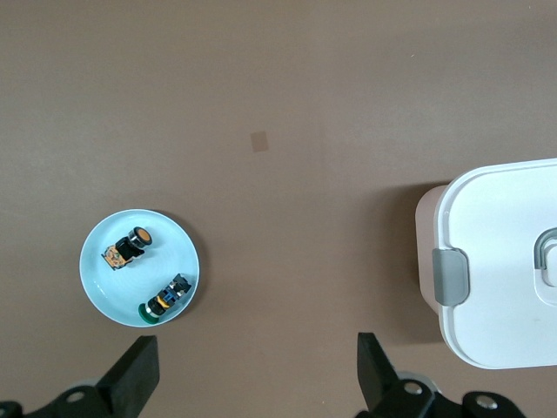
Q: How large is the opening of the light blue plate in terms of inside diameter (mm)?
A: 176 mm
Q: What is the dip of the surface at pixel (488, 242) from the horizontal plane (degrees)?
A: 2°
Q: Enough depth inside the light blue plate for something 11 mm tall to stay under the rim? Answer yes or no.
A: yes
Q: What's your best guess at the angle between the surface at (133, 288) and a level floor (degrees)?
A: 2°
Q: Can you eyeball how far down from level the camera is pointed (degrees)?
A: 86°
